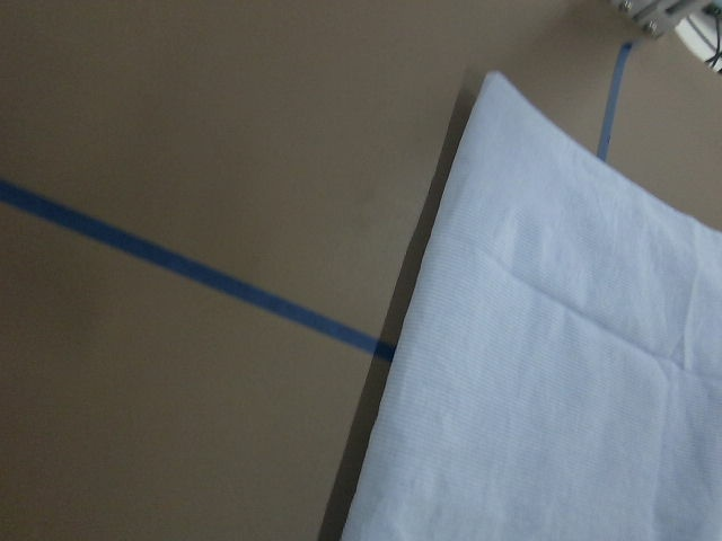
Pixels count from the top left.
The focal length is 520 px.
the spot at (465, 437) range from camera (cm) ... 28.7
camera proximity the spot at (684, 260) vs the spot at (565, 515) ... spot at (565, 515)
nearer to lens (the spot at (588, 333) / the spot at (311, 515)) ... spot at (311, 515)
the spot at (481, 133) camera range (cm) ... 31.5
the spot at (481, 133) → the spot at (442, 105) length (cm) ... 2.9
